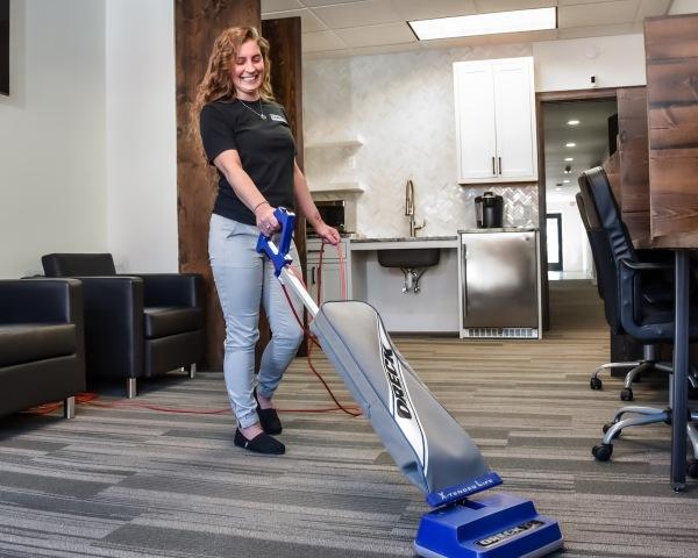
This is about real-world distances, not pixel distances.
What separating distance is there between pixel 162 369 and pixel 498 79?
12.1 feet

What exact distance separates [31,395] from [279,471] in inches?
45.1

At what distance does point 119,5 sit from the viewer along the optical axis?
4473 mm

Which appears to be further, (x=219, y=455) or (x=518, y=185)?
(x=518, y=185)

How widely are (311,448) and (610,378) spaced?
1.98 meters

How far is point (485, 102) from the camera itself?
223 inches

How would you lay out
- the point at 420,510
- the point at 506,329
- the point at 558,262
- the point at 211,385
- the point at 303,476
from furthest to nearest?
the point at 558,262
the point at 506,329
the point at 211,385
the point at 303,476
the point at 420,510

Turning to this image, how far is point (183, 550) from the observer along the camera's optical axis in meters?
1.50

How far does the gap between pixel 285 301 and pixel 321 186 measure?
13.1 feet

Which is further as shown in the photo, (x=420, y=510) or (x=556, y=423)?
(x=556, y=423)

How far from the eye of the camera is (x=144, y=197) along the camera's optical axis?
4.39m

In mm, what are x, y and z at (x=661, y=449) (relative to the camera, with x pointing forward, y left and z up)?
(2215, -1004, -548)

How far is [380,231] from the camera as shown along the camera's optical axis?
620cm

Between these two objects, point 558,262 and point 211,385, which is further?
point 558,262

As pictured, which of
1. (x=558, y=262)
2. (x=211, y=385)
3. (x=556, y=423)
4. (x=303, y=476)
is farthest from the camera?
(x=558, y=262)

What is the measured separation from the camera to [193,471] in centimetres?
209

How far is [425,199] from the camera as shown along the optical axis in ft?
20.0

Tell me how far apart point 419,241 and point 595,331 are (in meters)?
1.72

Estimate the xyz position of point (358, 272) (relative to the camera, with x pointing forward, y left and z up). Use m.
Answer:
(6.00, -0.09, 0.06)

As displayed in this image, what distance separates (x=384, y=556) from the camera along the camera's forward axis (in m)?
1.44

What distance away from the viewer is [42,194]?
3.98 metres

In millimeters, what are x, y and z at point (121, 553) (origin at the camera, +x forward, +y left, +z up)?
(1486, 490, -593)

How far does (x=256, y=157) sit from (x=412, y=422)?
1122mm
